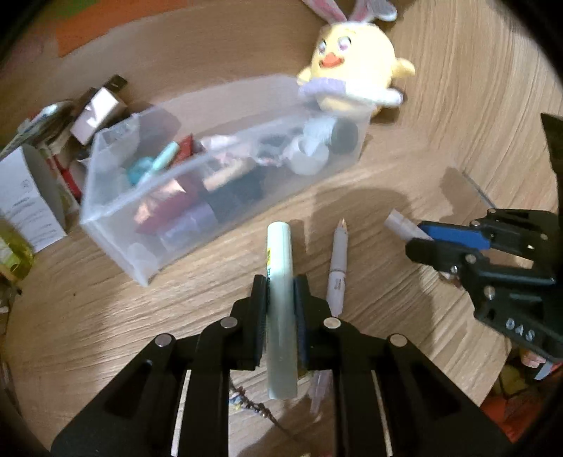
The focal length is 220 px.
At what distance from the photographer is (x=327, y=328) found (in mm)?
74

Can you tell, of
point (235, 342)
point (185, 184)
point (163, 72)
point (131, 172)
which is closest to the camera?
point (235, 342)

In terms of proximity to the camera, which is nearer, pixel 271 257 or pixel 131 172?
pixel 271 257

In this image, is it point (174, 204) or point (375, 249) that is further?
point (375, 249)

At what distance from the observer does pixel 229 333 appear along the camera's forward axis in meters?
0.07

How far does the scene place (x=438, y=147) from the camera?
0.27 metres

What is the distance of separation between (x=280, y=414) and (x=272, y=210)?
0.16 meters

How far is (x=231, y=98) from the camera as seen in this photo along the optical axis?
23.7 centimetres

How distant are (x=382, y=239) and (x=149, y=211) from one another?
173mm

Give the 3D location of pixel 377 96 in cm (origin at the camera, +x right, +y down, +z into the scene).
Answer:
(12.7, -17.5, 22.8)

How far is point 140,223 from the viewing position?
0.11 metres

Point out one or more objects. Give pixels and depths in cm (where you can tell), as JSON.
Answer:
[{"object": "pale green tube", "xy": [280, 281], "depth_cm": 11.5}, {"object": "clear plastic bin", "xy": [116, 207]}, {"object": "pale pen", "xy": [340, 267], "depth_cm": 13.9}]

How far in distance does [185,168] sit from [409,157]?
28.5cm

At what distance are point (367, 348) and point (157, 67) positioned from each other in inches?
15.16

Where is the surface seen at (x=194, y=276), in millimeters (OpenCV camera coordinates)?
(-64, 35, 147)

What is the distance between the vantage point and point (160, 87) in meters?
0.24

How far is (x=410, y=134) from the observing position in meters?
0.31

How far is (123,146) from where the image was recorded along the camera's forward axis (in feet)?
0.60
